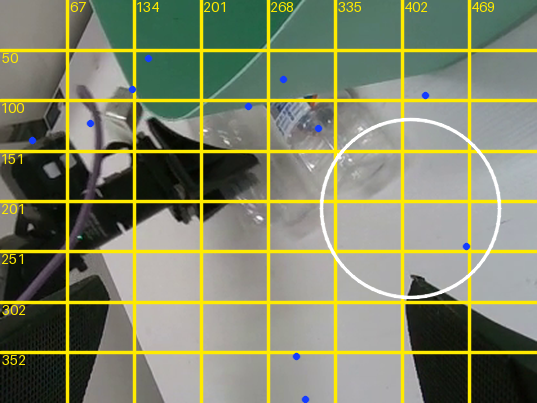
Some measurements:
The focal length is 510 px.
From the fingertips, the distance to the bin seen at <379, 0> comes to 5.7 in.
